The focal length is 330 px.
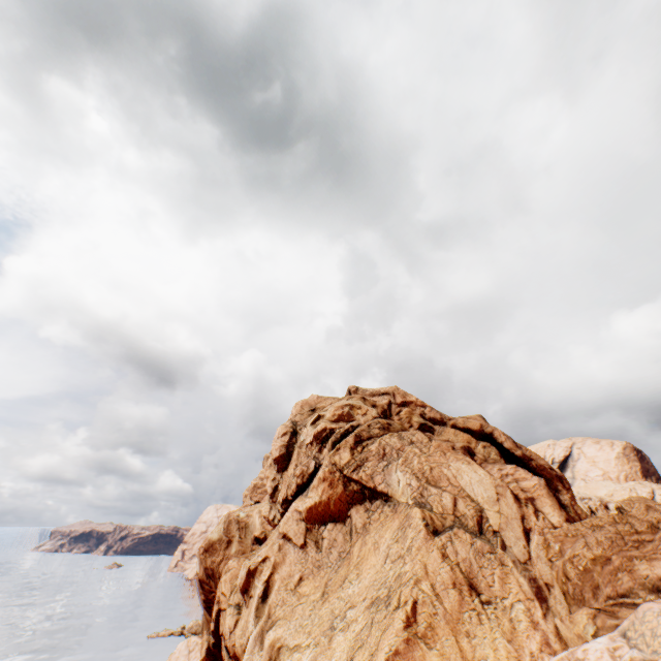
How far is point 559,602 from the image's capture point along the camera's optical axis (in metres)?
19.3

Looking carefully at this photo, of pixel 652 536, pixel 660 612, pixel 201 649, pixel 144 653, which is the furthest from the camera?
pixel 144 653

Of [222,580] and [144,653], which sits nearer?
[222,580]

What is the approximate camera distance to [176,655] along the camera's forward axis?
43.6 metres

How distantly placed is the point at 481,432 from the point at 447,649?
21.0 meters

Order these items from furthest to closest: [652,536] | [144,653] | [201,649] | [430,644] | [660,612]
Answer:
[144,653], [201,649], [652,536], [430,644], [660,612]

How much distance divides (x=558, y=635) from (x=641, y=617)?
17.4 feet

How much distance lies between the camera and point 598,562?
19.0 meters

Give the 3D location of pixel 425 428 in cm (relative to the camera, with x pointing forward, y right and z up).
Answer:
(3306, 945, -976)

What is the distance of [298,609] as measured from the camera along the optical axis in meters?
19.4

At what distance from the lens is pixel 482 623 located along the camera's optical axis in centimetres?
1708

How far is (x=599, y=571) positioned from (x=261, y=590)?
20002 mm

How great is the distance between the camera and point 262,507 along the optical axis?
3525 cm

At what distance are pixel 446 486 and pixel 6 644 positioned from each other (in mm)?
103719

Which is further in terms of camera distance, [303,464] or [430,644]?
[303,464]

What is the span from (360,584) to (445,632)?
490cm

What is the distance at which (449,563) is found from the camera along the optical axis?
63.2 ft

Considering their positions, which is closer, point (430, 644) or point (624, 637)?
point (624, 637)

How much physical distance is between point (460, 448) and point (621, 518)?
11405 mm

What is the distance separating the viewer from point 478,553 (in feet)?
66.3

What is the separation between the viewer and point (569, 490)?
35.8 m

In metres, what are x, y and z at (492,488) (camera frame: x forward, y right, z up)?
(25.02, 12.23, -11.92)

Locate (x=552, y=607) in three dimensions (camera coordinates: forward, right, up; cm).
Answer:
(1869, 1253, -1568)
